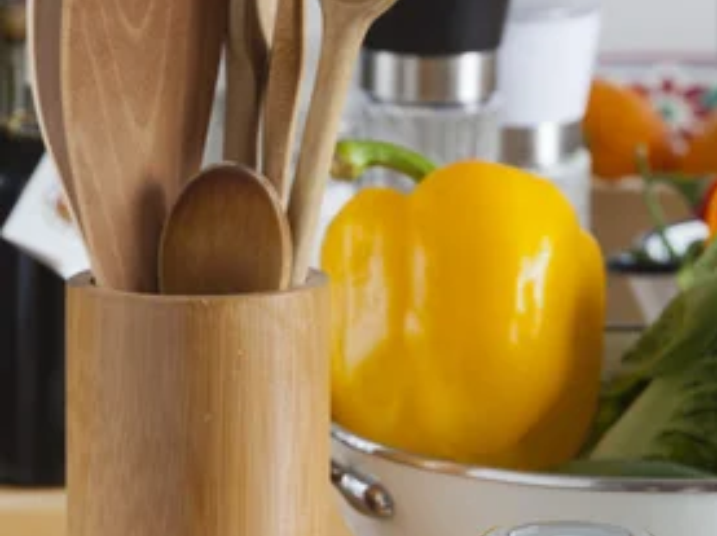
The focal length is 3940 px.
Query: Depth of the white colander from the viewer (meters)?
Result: ~1.30m
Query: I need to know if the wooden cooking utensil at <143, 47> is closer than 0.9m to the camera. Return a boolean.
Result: False
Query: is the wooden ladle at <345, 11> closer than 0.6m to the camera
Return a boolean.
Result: False
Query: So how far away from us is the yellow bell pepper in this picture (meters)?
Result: ~1.37m
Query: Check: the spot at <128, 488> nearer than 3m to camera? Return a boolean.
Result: True
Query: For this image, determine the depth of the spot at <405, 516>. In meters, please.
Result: ~1.35m
